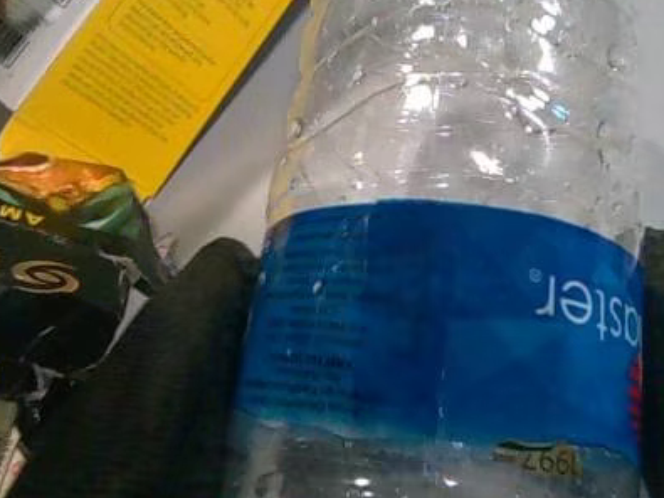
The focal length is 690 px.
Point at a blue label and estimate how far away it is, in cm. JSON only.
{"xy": [414, 320], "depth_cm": 6.7}
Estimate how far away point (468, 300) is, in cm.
6.7
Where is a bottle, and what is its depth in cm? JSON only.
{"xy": [437, 424], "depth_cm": 6.4}
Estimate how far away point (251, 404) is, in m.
0.074
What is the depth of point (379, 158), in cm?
7.8
